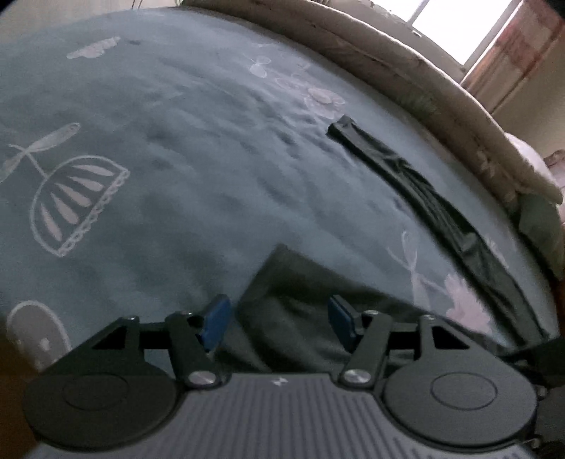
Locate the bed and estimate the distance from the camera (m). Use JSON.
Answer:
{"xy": [177, 177], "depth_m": 0.224}

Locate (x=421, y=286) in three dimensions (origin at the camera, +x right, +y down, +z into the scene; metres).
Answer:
(0.170, 0.061, 0.279)

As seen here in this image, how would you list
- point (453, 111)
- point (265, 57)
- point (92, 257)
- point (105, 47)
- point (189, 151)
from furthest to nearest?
point (453, 111)
point (265, 57)
point (105, 47)
point (189, 151)
point (92, 257)

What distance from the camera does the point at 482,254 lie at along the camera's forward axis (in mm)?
410

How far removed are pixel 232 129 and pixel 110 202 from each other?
0.172 metres

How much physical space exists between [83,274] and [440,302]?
1.217 feet

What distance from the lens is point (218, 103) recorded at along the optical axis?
31.6cm

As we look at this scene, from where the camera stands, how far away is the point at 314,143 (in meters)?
0.348

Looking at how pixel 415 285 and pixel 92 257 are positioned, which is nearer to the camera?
pixel 92 257

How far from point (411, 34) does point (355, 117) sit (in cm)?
224.5

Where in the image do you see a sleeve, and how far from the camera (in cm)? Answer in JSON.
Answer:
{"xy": [406, 177], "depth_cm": 41.3}

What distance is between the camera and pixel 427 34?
1.633 m

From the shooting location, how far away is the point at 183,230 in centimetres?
19.9

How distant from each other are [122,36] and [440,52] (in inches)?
100.88

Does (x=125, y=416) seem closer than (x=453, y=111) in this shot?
Yes

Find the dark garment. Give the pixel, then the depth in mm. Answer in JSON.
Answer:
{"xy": [318, 318], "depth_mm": 202}

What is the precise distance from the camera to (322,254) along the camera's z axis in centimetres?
24.2

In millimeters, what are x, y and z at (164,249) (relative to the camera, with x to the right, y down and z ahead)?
(-87, 11, 185)

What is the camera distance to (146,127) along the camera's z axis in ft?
0.791

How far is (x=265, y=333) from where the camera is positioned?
7.05 inches
